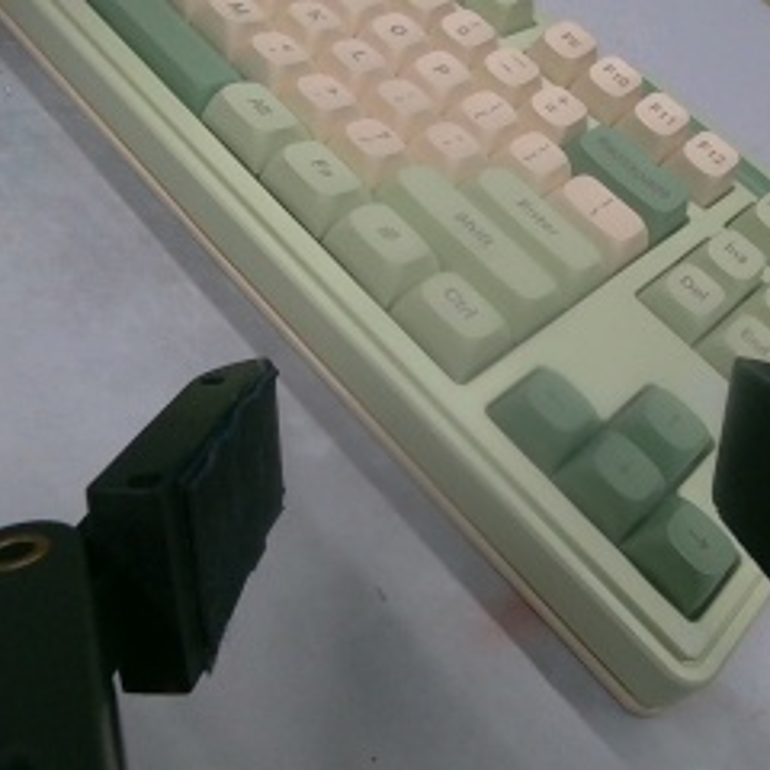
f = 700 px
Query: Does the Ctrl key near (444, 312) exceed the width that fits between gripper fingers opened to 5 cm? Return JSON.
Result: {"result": false}
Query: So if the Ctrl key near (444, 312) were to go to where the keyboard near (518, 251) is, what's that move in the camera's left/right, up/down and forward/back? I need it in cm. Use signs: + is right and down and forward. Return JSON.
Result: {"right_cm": 1.7, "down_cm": -1.6, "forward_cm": 1.6}
